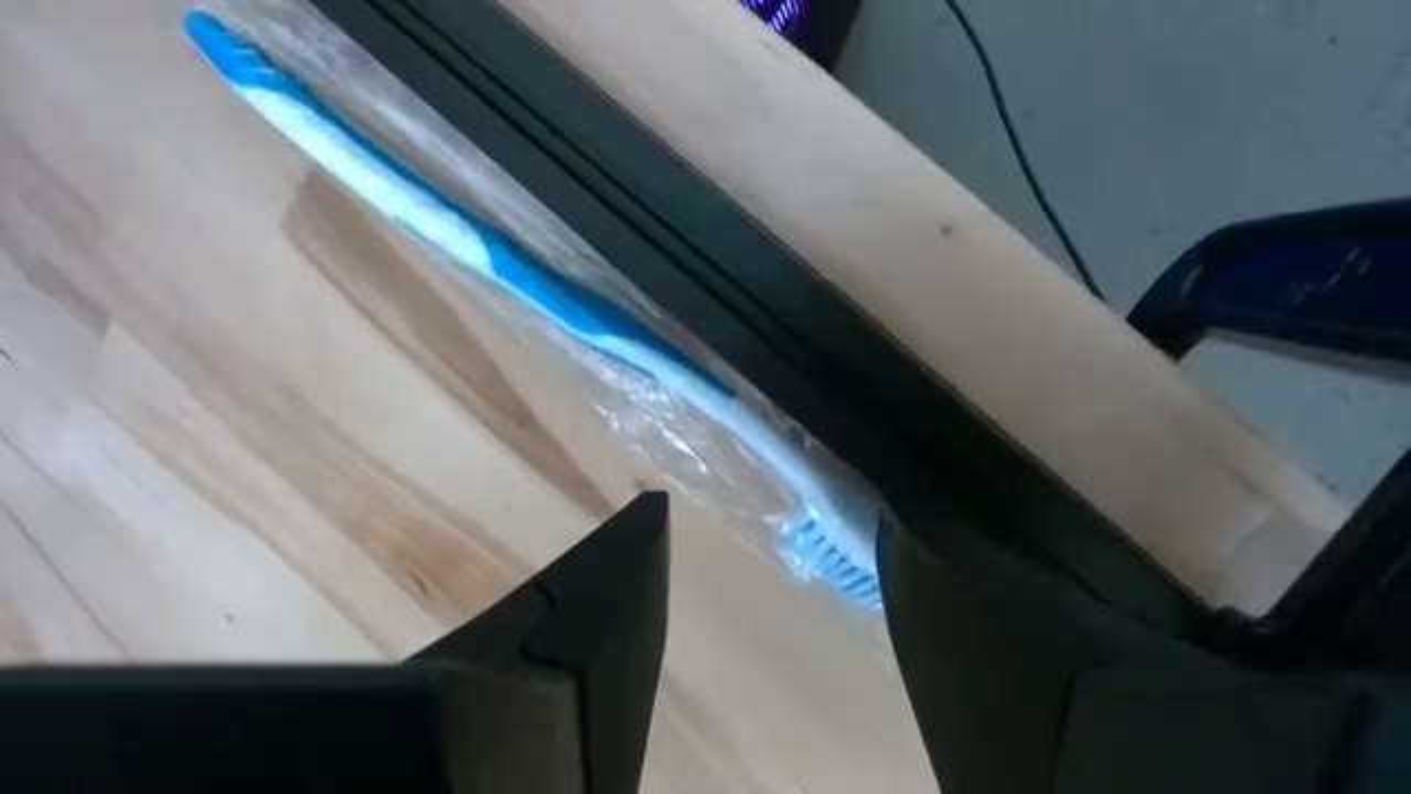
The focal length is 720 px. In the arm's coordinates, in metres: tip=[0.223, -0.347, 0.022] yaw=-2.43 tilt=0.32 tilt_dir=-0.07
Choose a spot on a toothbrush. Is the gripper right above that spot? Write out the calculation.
Toothbrush: at (830, 532)
Spot straight below the gripper: (790, 486)
Offset right in the image ≈ 0.007 m
Offset up in the image ≈ -0.009 m
Image right, in the arm's axes = (cos(yaw), sin(yaw)) = (cos(-2.43), sin(-2.43)) = (-0.757, -0.653)
Image up, in the arm's axes = (-sin(yaw), cos(yaw)) = (0.653, -0.757)
Move = offset right × image right + offset up × image up = 0.007 × (-0.757, -0.653) + (-0.009) × (0.653, -0.757) = (-0.011, 0.002) m
New position = tip + move = (0.223, -0.347) + (-0.011, 0.002) = (0.212, -0.345) m
Length of the move = √((-0.011)² + 0.002²) = 0.011 m
Lined up (within 0.02 m)? 0.011 < 0.02, so yes
